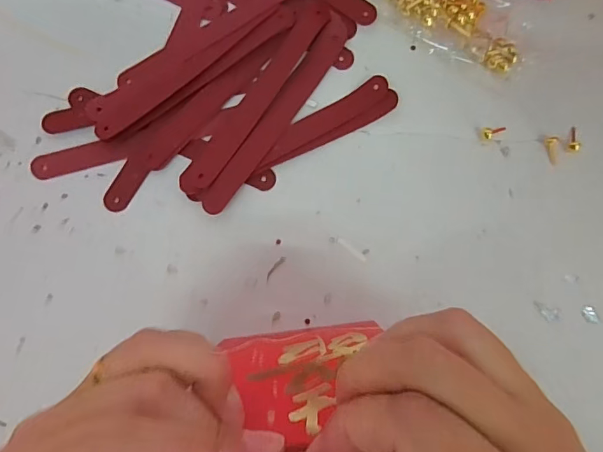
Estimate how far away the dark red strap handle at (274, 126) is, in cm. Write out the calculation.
Edges: (344, 22), (207, 213)
Physical span ≈ 13.6 cm
Span in pixels = √((344 - 207)² + (213 - 22)²) = 235 px
Focal length ≈ 440 px
Distance from the camera = focal length · physical span / span in pixels = 440 · 13.6 / 235 = 25.5 cm
